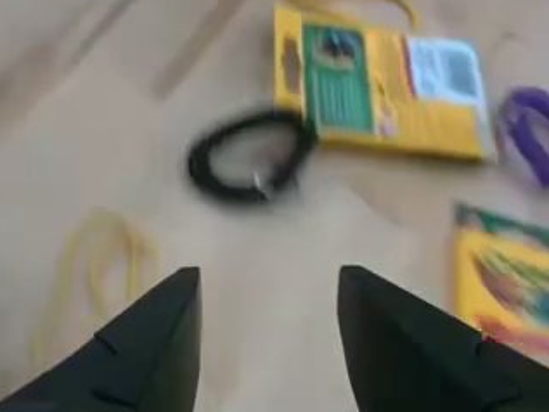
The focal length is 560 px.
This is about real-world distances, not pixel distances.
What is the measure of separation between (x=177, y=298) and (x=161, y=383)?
2.3cm

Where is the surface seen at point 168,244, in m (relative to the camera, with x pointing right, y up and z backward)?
(-0.043, -0.016, -0.224)

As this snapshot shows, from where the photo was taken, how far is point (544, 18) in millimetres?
354

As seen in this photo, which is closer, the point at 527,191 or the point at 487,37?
the point at 527,191

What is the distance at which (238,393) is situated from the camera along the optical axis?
0.689 ft

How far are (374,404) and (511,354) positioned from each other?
0.03m

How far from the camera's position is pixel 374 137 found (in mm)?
263

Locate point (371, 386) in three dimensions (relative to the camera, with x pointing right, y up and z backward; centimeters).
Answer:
(1.5, -2.9, -9.2)

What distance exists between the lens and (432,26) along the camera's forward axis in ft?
1.05

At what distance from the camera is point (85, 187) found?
0.727 feet

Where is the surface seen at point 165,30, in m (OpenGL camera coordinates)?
(-0.053, 0.085, -0.264)

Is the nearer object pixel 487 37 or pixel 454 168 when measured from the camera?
pixel 454 168

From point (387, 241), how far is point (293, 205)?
0.04m

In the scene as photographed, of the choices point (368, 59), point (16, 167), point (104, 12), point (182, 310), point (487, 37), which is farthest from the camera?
point (487, 37)

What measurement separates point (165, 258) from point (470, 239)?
137mm

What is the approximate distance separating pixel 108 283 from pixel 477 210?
17.6 centimetres

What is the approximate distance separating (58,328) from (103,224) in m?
0.04

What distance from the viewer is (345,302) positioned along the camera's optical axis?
105 millimetres

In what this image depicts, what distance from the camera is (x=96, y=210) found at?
0.22 metres

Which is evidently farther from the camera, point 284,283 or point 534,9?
point 534,9

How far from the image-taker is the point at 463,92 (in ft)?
0.96

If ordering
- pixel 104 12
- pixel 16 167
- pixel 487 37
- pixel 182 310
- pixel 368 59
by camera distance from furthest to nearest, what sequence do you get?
pixel 487 37 > pixel 368 59 > pixel 104 12 > pixel 16 167 > pixel 182 310

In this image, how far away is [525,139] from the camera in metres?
0.29
